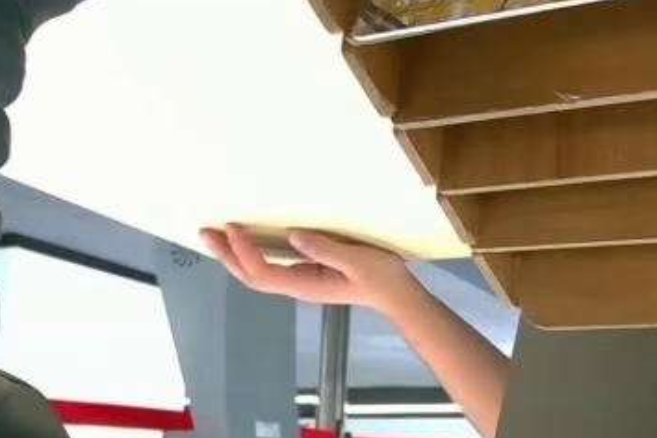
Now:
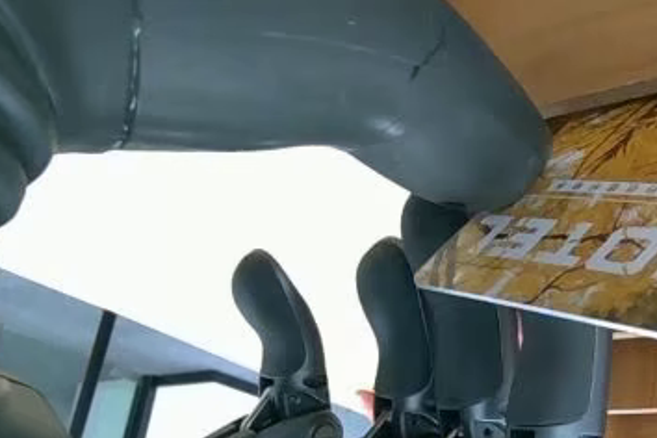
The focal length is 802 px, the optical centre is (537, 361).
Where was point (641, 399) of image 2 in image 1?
[493, 178]
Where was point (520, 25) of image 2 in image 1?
out of view
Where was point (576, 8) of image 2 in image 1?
out of view
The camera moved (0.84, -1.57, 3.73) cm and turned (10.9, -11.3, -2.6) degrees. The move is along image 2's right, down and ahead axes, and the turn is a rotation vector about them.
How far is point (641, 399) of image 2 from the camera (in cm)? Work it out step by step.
Match in image 1: (493, 178)
Lens distortion: small
Corrected for the turn = (493, 178) rotated by (-10.9, 11.3, 2.6) degrees = (656, 335)
Shift in y = 335 − 399 = -64 px
Pixels from centre = 335 − 361 = -26 px
Depth = (focal length × move down − pixels from centre × move ahead) / shift = (802 × (-1.57) − (-26) × 3.73) / (-64) = (-1259.14 − (-96.98)) / (-64) = -1162.16 / (-64) = 18.2 cm
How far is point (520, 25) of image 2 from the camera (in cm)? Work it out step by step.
Match in image 1: out of view, so can't triangulate
Estimated depth ≈ 13.3 cm
